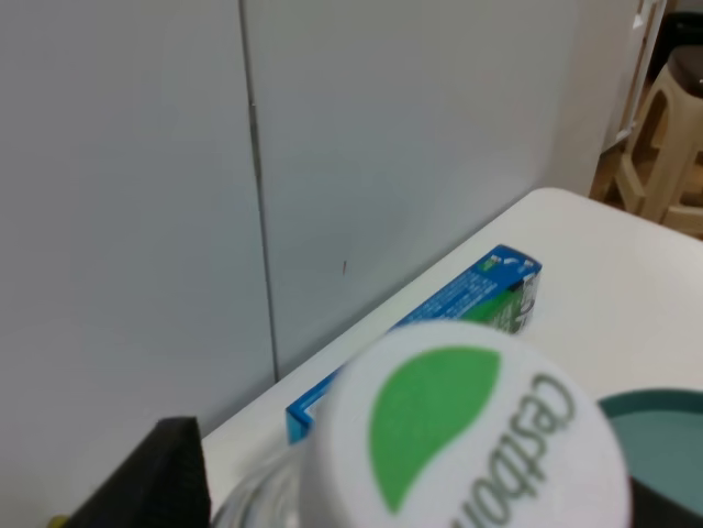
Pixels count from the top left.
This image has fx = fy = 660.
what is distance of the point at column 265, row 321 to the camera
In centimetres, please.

Somewhere near 43.6 cm.

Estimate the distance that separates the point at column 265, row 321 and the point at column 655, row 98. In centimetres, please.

roughly 108.4 cm

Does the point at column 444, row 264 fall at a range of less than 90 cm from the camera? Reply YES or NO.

YES

